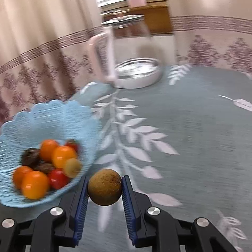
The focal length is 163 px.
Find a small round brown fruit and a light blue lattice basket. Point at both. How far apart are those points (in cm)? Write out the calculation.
Small round brown fruit: at (104, 187), depth ≈ 10.8 cm
Light blue lattice basket: at (43, 115), depth ≈ 31.7 cm
Offset across the image ≈ 15.1 cm
Depth offset = 31.7 - 10.8 = 20.9 cm
Total distance = sqrt(offset across the image^2 + depth offset^2) = sqrt(15.1^2 + 20.9^2) = 25.8 cm
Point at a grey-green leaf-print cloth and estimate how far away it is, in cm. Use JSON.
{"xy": [198, 137], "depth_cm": 23.2}
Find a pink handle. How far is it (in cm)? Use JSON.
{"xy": [94, 59], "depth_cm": 35.5}
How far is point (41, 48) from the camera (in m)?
0.618
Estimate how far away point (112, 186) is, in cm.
10.9
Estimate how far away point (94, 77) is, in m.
0.648
